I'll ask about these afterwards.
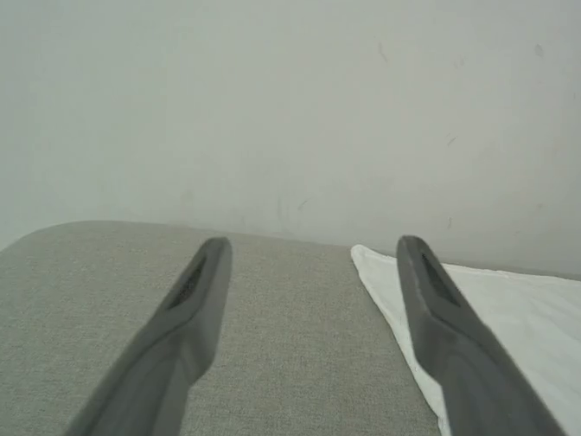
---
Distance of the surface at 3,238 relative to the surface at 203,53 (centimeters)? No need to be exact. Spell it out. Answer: forty-eight centimetres
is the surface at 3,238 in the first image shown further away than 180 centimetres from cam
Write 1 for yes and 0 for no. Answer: 0
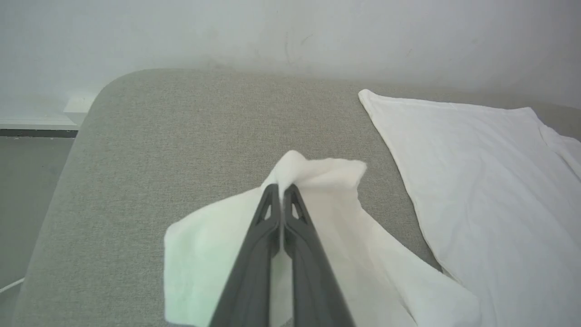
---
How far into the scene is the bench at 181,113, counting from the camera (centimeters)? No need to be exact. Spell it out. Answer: thirty-one centimetres
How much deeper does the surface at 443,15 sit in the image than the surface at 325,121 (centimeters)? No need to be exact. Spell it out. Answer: six centimetres
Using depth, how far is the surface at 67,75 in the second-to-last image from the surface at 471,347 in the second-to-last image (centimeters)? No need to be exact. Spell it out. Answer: sixty-seven centimetres
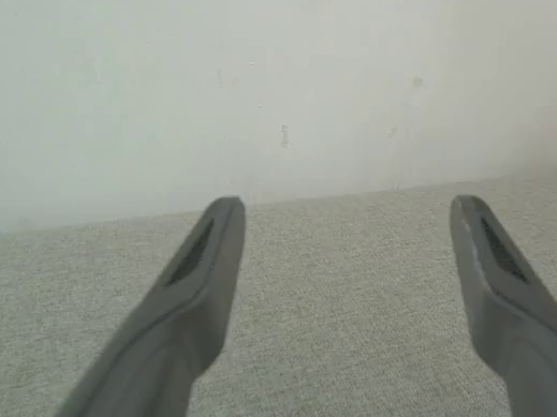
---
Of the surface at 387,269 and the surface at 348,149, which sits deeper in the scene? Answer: the surface at 348,149
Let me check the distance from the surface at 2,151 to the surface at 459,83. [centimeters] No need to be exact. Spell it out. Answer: thirty-seven centimetres
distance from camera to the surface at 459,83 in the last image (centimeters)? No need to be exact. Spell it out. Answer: forty-six centimetres
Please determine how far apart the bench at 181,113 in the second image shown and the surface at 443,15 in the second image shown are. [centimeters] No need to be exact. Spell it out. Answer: forty-seven centimetres
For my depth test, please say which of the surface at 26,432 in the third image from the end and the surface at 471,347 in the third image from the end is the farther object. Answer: the surface at 26,432 in the third image from the end
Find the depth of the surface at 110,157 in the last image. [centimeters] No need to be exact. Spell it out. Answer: forty-two centimetres
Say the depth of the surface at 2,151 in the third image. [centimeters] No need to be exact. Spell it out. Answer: forty centimetres
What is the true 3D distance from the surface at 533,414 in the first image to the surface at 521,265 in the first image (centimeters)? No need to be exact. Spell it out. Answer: sixty-seven centimetres
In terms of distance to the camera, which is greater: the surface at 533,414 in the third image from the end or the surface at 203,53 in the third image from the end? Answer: the surface at 203,53 in the third image from the end
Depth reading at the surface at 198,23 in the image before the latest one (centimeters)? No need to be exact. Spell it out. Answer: forty-one centimetres
